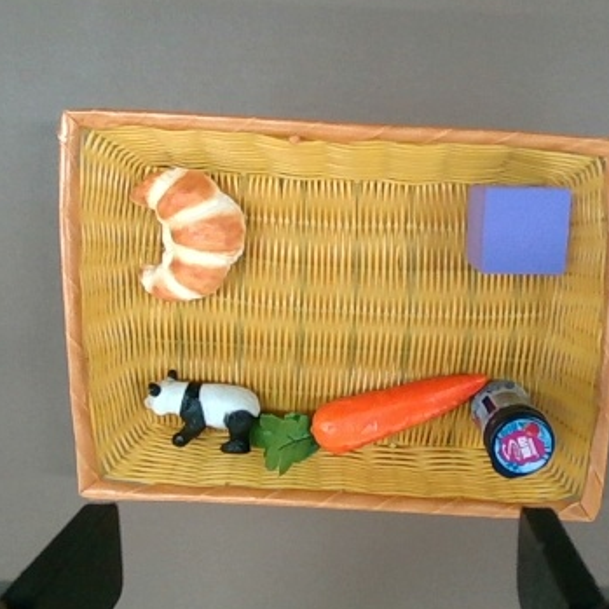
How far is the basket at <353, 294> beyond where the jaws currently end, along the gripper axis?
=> 15.0 in more.
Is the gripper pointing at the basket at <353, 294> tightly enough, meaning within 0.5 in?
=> no
